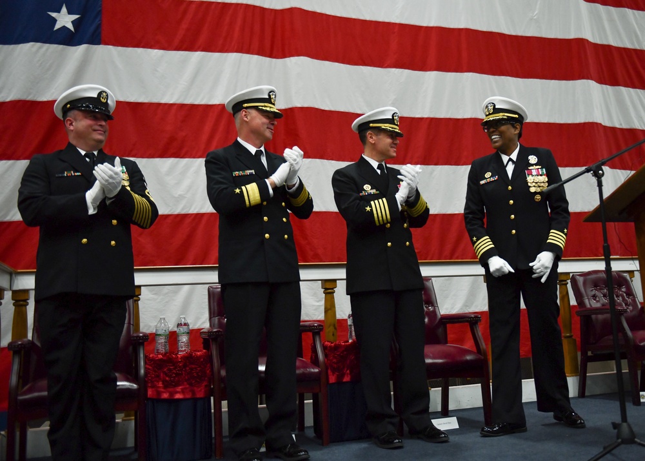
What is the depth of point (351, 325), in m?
3.543
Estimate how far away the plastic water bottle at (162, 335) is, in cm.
310.2
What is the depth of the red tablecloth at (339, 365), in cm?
313.1
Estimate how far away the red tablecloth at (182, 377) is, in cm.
280.9
